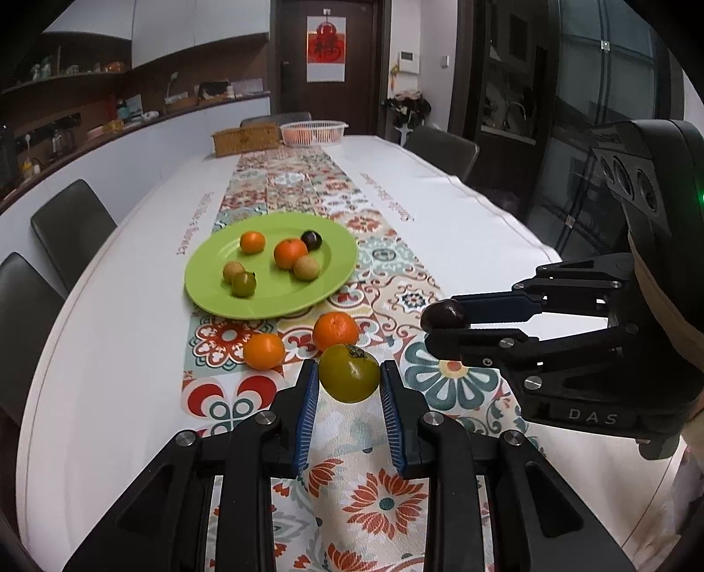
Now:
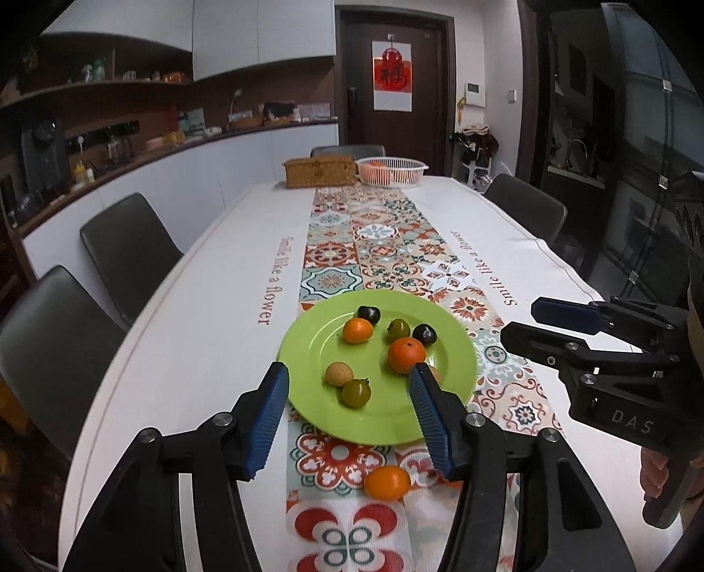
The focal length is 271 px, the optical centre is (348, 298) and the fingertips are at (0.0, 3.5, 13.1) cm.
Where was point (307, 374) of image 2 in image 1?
[208, 279]
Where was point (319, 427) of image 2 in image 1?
[210, 311]
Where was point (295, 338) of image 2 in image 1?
[200, 255]
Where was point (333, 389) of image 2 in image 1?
[228, 286]
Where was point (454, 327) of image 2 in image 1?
[342, 233]
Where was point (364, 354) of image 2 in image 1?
[257, 259]
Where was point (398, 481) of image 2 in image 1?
[271, 345]
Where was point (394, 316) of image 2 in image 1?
[289, 232]
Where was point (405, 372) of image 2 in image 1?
[289, 267]
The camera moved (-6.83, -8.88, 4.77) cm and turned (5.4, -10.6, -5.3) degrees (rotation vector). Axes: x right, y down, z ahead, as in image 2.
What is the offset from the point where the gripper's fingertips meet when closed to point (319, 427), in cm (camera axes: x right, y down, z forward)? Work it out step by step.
Same point in image 1: (210, 311)
Lens distortion: too large to triangulate
Depth ~ 22.0 cm
Right of the camera ~ -2.6 cm
Down from the camera ~ 11.4 cm
From the fingertips = (right, down, depth) - fingertips = (-2.6, 11.4, 22.0) - (0.0, 3.5, 13.1) = (-2.6, 7.9, 8.9) cm
Would the fingertips close on that exact spot? no
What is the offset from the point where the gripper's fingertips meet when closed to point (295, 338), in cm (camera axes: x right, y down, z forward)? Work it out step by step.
Same point in image 1: (200, 255)
Lens distortion: too large to triangulate
Depth ~ 30.9 cm
Right of the camera ~ -6.3 cm
Down from the camera ~ 4.6 cm
From the fingertips = (right, down, depth) - fingertips = (-6.3, 4.6, 30.9) - (0.0, 3.5, 13.1) = (-6.3, 1.1, 17.8) cm
Would the fingertips close on that exact spot? no
